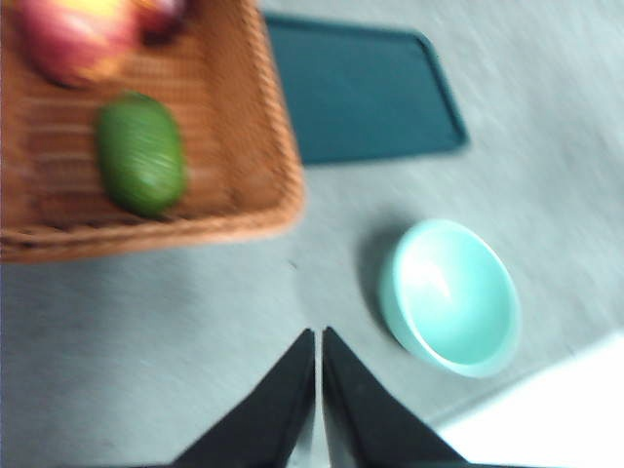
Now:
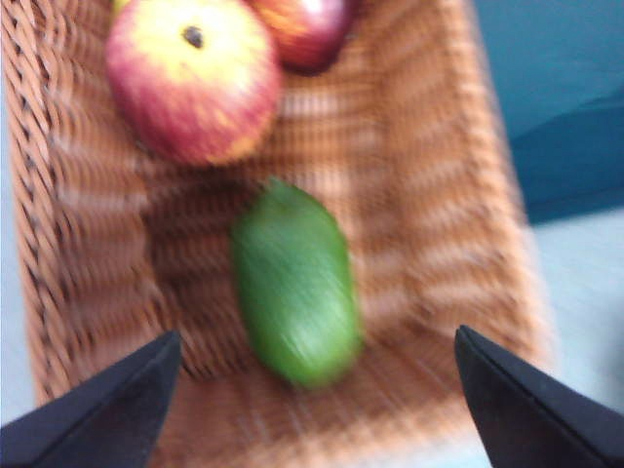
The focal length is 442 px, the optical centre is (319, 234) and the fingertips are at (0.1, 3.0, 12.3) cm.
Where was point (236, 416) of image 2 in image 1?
[92, 213]
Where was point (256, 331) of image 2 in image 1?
[109, 164]
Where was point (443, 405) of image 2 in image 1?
[239, 217]
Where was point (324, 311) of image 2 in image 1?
[158, 155]
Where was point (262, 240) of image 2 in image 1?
[120, 113]
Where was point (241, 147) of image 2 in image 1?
[107, 65]
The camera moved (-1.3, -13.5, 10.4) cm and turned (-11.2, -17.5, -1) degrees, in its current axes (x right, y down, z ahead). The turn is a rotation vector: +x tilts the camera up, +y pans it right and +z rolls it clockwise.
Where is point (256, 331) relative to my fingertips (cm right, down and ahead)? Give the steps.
Match in image 1: (109, 164)
Lens distortion: small
Corrected for the turn = (109, 164) rotated by (11.2, 17.5, 1) degrees = (254, 79)
Shift in y = 79 - 331 = -252 px
Pixels from centre = 79 - 234 = -155 px
Depth = (focal length × move down - pixels from centre × move ahead) / shift = (442 × (-13.5) - (-155) × 10.4) / (-252) = (-5967 - (-1612)) / (-252) = -4355 / (-252) = 17.3 cm
Right of the camera = (x - centre x) × depth / focal length = (256 - 319) × 17.3 / 442 = -2.5 cm
Down from the camera = (y - centre y) × depth / focal length = (331 - 234) × 17.3 / 442 = 3.8 cm
From the fingertips = (right, down, depth) - fingertips = (-2.5, 3.8, 17.3) - (0.1, 3.0, 12.3) = (-2.6, 0.8, 5.0) cm
Between the fingers? no
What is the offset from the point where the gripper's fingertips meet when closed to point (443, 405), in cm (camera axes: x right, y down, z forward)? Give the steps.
Match in image 1: (239, 217)
Lens distortion: small
Corrected for the turn = (239, 217) rotated by (11.2, 17.5, 1) degrees = (376, 128)
Shift in y = 128 - 405 = -277 px
Pixels from centre = 128 - 234 = -106 px
Depth = (focal length × move down - pixels from centre × move ahead) / shift = (442 × (-13.5) - (-106) × 10.4) / (-277) = (-5967 - (-1102.4)) / (-277) = -4864.6 / (-277) = 17.6 cm
Right of the camera = (x - centre x) × depth / focal length = (443 - 319) × 17.6 / 442 = 4.9 cm
Down from the camera = (y - centre y) × depth / focal length = (405 - 234) × 17.6 / 442 = 6.8 cm
From the fingertips = (right, down, depth) - fingertips = (4.9, 6.8, 17.6) - (0.1, 3.0, 12.3) = (4.8, 3.8, 5.3) cm
Between the fingers? no
